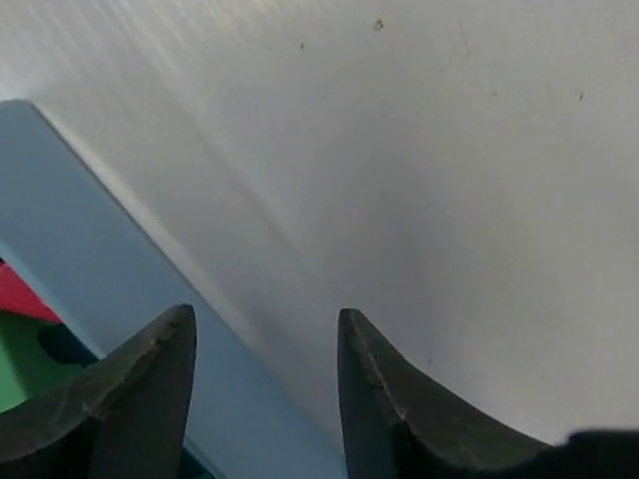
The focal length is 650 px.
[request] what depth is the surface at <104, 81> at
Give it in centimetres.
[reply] 18.8 centimetres.
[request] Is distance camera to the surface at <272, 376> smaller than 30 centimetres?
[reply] Yes.
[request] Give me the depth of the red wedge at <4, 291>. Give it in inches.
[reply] 6.6 inches.
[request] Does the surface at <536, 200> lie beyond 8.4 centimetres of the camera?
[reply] Yes.
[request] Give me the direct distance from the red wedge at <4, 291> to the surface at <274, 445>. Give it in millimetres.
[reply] 88 millimetres.
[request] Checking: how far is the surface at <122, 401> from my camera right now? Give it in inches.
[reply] 3.4 inches.
